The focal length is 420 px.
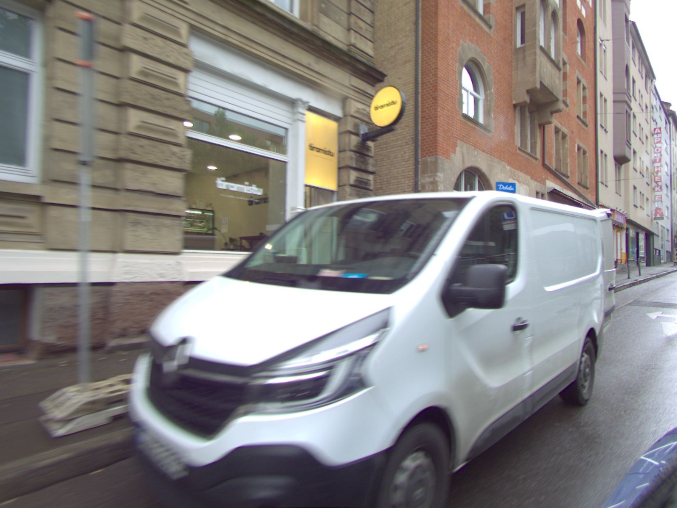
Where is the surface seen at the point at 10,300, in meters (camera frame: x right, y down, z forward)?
(-3.83, 0.52, 4.72)

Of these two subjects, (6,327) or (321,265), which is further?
(6,327)

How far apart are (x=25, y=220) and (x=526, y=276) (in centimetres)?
508

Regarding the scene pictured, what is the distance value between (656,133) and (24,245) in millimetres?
50122

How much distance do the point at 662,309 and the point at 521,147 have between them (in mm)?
7346

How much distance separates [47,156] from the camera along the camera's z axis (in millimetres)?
4726

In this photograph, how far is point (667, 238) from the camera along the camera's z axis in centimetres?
4982

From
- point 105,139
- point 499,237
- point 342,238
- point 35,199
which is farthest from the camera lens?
point 105,139

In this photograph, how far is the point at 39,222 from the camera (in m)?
4.66

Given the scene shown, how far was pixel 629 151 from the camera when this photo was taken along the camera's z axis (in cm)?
2925

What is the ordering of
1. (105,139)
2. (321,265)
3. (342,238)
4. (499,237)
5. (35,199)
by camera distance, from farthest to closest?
(105,139)
(35,199)
(342,238)
(499,237)
(321,265)

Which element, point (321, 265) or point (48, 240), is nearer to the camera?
point (321, 265)

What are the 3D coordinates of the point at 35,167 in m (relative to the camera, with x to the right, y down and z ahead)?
(-3.65, -1.00, 4.86)

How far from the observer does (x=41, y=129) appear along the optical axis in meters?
4.81

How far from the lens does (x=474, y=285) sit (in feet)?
10.8

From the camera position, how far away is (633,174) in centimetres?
3172

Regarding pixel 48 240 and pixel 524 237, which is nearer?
pixel 524 237

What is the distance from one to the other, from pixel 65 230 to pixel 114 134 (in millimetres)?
1324

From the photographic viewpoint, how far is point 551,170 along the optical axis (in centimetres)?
1864

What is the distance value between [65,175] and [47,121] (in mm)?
623

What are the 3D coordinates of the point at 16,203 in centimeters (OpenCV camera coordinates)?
(-362, -55, 452)

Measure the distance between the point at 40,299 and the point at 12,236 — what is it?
0.73m

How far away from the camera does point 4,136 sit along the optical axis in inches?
183
